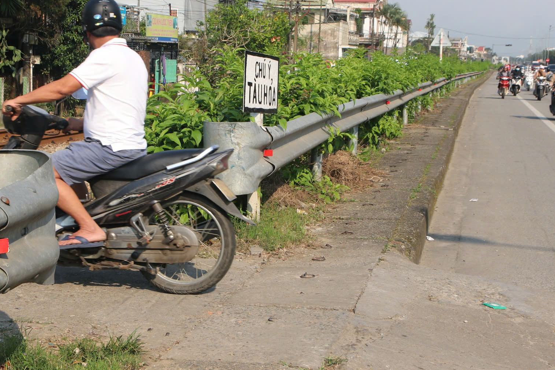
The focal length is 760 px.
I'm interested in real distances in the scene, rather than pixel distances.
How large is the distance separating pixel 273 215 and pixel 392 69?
26.9 ft

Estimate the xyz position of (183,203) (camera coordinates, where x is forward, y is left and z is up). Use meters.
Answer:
(4.72, 0.58, -0.11)

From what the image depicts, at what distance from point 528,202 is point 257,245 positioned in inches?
176

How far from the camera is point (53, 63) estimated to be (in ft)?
96.6

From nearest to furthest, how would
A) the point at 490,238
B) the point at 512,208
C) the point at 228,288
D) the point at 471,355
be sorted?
1. the point at 471,355
2. the point at 228,288
3. the point at 490,238
4. the point at 512,208

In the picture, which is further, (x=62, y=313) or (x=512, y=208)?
(x=512, y=208)

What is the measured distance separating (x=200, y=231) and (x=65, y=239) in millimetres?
867

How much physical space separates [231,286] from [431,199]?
3969mm

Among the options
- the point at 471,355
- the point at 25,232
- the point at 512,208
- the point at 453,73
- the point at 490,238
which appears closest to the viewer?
the point at 25,232

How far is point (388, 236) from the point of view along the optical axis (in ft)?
20.6

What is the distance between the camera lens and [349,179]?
8.67 metres

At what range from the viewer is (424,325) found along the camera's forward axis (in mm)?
4352

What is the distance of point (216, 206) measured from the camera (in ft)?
15.4

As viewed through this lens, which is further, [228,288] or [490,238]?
[490,238]

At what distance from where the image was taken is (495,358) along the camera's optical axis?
4.02m

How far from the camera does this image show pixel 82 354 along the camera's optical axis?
11.0 feet

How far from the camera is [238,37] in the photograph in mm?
21567

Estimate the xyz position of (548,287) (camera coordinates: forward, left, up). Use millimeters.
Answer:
(5741, -1948, -730)

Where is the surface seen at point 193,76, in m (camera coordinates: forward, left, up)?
(6.97, 0.77, 1.00)

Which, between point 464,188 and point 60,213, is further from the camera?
point 464,188

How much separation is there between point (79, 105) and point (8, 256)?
23900 millimetres

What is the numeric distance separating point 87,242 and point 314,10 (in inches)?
2837

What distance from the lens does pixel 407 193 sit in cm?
812
